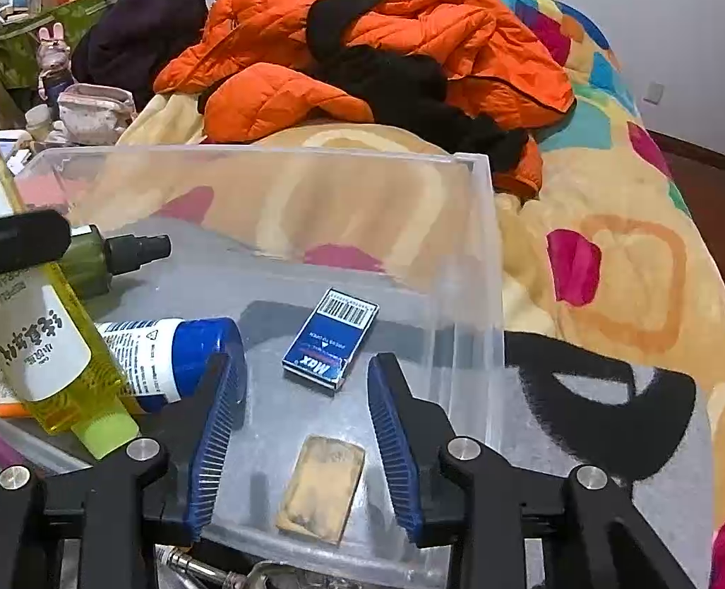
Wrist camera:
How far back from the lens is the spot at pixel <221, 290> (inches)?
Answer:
9.0 inches
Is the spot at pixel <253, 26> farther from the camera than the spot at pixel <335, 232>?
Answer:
yes
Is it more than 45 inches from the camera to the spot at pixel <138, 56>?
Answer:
no
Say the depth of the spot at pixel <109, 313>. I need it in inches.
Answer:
8.5 inches
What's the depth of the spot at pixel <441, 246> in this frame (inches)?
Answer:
8.4 inches
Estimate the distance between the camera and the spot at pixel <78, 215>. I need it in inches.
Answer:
9.3 inches
